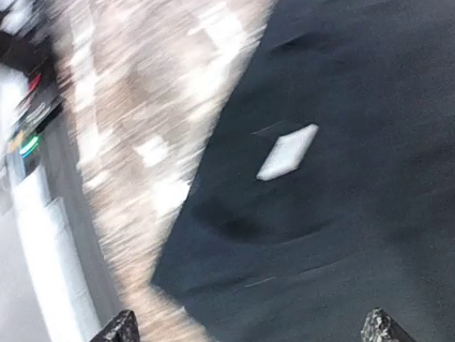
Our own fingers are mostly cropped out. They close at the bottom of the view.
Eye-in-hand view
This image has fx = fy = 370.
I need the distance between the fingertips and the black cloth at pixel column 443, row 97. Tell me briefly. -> Something like 190 mm.
